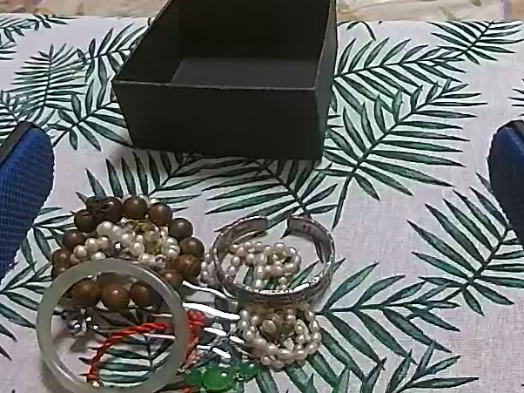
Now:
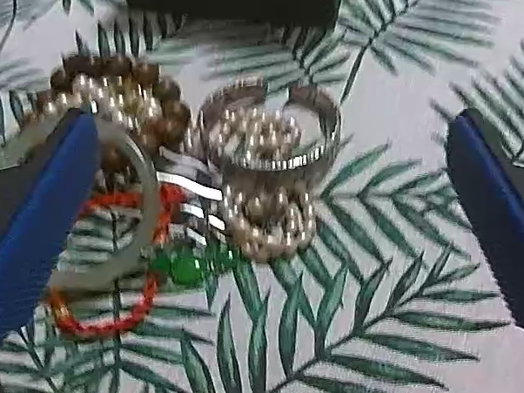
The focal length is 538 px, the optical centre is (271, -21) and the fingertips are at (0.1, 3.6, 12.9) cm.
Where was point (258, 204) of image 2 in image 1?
[270, 323]
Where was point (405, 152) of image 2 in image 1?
[390, 268]
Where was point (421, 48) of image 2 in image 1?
[399, 172]
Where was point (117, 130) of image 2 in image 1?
[142, 268]
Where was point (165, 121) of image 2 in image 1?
[183, 258]
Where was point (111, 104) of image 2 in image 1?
[134, 244]
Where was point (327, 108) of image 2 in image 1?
[321, 236]
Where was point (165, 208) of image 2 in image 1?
[193, 332]
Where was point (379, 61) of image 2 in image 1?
[363, 187]
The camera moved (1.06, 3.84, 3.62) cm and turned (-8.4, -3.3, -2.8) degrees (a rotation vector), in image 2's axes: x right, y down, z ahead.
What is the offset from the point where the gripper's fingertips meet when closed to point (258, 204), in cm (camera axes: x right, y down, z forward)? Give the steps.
In image 1: (270, 323)
Lens distortion: large, but it has little effect on this depth
With the camera's turn undone = (270, 323) rotated by (8.4, 3.3, 2.8) degrees = (286, 221)
Shift in x = 286 - 258 = 28 px
Pixels from centre = 286 - 271 = 15 px
Depth = (focal length * move right - pixels from centre * move ahead) / shift = (538 * 1.06 - 15 * 3.62) / 28 = (570.28 - 54.3) / 28 = 515.98 / 28 = 18.4 cm
Right of the camera: about -0.5 cm
Down from the camera: about 8.2 cm
From the fingertips = (right, down, depth) - fingertips = (-0.5, 8.2, 18.4) - (0.1, 3.6, 12.9) = (-0.6, 4.6, 5.5) cm
If I closed now, would that point be between the fingertips? no
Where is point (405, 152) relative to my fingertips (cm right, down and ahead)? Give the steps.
In image 1: (390, 268)
Lens distortion: too large to triangulate
Depth by eye: about 21.5 cm
Right of the camera: about 5.7 cm
Down from the camera: about 7.3 cm
From the fingertips = (right, down, depth) - fingertips = (5.7, 7.3, 21.5) - (0.1, 3.6, 12.9) = (5.6, 3.7, 8.6) cm
If I closed now, would that point be between the fingertips? no
